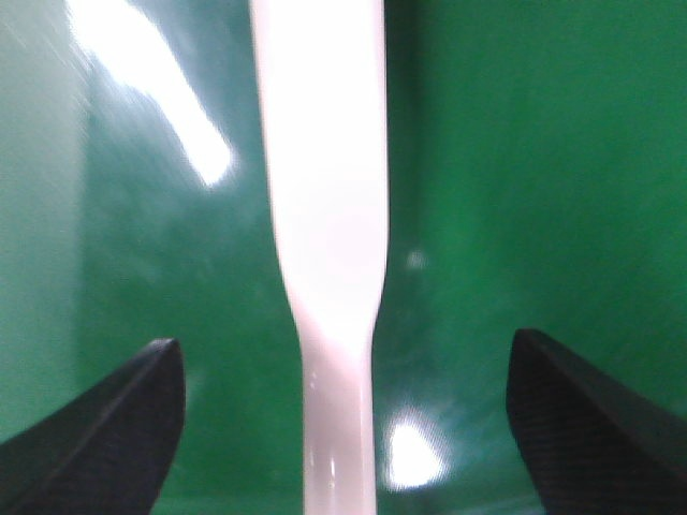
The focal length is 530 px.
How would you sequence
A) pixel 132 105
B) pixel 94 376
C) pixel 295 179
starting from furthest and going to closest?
pixel 94 376 > pixel 132 105 > pixel 295 179

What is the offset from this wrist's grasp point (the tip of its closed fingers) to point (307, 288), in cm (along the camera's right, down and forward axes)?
(-1.3, -1.4, 6.0)

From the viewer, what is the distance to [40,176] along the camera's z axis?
0.234 meters

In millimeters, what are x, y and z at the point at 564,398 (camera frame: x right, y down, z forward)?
(39, 28, 95)

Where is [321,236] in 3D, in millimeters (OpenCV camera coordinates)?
(-8, -1, 178)

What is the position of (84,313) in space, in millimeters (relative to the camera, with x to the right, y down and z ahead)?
(-119, 33, 244)

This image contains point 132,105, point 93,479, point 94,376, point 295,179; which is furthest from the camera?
point 94,376

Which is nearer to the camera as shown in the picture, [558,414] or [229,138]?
[558,414]

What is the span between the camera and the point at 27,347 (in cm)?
24.7

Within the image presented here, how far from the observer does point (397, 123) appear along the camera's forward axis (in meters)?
0.228

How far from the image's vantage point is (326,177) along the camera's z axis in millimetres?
176

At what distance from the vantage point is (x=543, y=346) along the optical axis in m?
0.108

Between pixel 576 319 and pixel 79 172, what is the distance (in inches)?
9.07

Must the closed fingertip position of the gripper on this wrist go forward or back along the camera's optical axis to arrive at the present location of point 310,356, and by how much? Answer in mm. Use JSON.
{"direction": "forward", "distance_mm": 60}

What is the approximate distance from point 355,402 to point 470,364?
86 mm

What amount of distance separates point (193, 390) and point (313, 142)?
140mm

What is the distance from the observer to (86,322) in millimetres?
245

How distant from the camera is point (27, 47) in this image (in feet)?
0.736

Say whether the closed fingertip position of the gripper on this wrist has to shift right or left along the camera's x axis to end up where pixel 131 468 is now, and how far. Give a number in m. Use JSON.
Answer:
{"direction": "left", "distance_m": 0.037}

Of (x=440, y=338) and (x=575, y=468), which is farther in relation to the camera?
(x=440, y=338)

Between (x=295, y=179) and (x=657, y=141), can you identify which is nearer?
(x=295, y=179)

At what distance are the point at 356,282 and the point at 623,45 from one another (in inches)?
6.02

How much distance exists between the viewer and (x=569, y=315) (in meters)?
0.242

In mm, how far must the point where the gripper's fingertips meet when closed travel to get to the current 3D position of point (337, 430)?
67

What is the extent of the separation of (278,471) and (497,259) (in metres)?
0.144

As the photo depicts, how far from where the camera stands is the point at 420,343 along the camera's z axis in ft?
0.802

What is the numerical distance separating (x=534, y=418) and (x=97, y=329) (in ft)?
0.671
